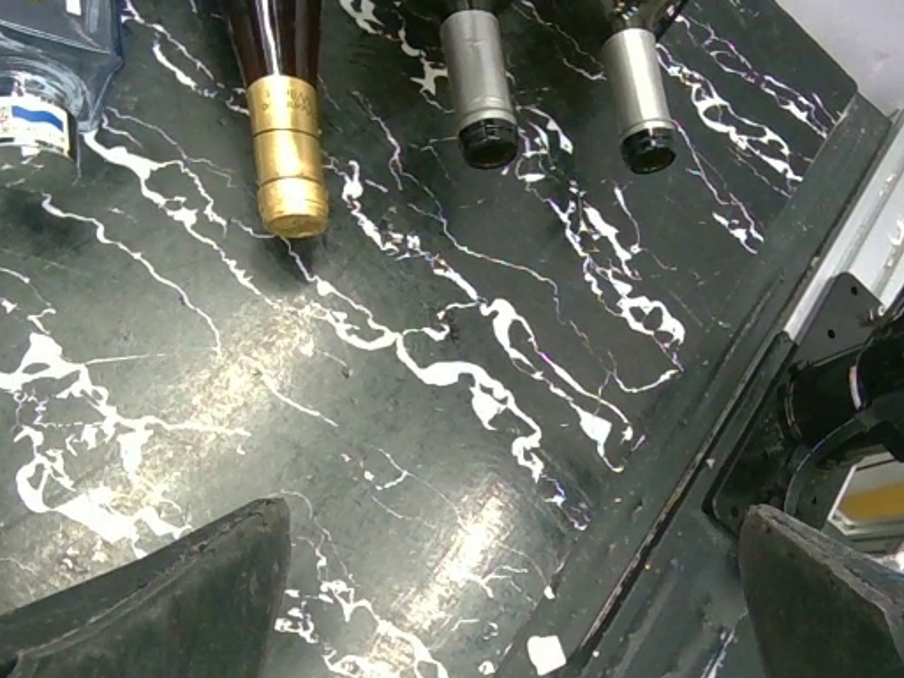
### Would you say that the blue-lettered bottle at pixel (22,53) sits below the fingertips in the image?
No.

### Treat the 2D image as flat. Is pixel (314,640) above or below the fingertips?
Below.

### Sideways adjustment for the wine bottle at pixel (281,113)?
0.101 m to the left.

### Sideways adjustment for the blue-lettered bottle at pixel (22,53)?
0.176 m to the left.

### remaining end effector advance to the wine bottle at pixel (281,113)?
Approx. 0.228 m.

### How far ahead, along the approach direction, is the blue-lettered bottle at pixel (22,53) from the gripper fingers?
Approx. 0.192 m.

